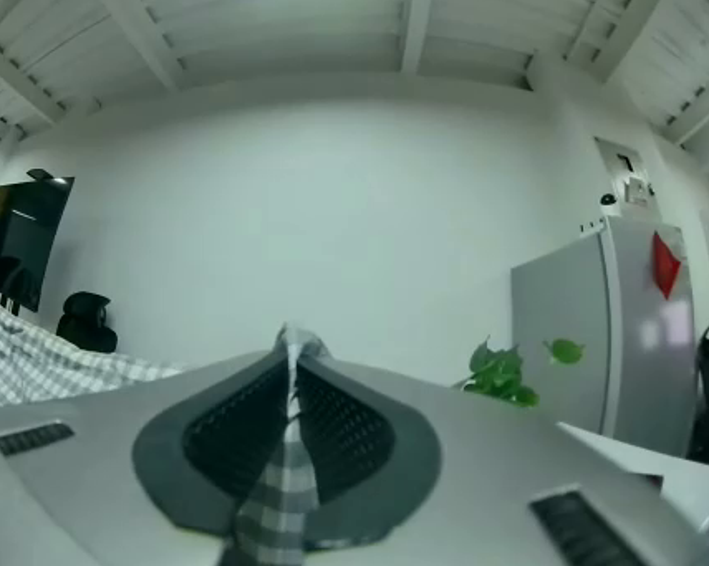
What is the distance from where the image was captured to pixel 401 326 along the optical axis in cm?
102.9

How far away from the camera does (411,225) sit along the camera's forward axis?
3.573 ft

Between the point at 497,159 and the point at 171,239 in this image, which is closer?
the point at 171,239

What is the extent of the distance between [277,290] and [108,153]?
5.608 ft

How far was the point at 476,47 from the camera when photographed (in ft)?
3.727

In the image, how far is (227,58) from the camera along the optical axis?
1.120 meters

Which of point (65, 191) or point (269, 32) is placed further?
point (269, 32)

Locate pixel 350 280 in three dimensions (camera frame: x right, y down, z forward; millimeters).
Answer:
(-16, -10, 1042)

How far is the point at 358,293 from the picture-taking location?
1.037 metres

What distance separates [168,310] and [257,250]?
53.3 centimetres

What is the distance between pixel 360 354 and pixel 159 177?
143.9cm

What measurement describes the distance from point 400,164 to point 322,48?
101.0 centimetres

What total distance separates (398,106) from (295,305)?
119.5 centimetres

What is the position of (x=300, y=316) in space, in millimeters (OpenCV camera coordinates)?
(-215, 143, 1010)

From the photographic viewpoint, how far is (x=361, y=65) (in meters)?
1.239

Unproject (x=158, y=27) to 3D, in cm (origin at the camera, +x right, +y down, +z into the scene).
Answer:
(-118.8, -164.1, 72.3)

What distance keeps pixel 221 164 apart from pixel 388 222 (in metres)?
0.930

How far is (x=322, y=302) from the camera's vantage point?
1.023m

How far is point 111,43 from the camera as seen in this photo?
672 millimetres

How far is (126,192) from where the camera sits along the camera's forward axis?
1.031 metres
